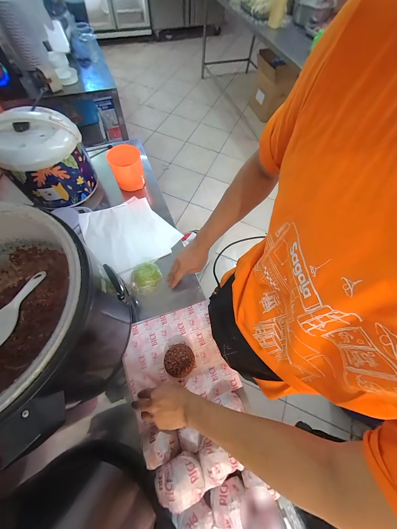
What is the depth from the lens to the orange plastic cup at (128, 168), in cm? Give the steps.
Opposite edges: (121, 144), (131, 192)
Real size parallel to the image plane ≈ 19.0 cm
Size in pixels = √((131 − 121)² + (192 − 144)²) = 49 px
Focal length ≈ 200 px
Depth = focal length × real size / size in pixels = 200 × 19.0 / 49 = 77.6 cm
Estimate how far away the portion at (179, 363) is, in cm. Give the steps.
Opposite edges: (179, 343), (179, 379)
Real size parallel to the image plane ≈ 9.6 cm
Size in pixels = 379 − 343 = 36 px
Depth = focal length × real size / size in pixels = 200 × 9.6 / 36 = 53.3 cm
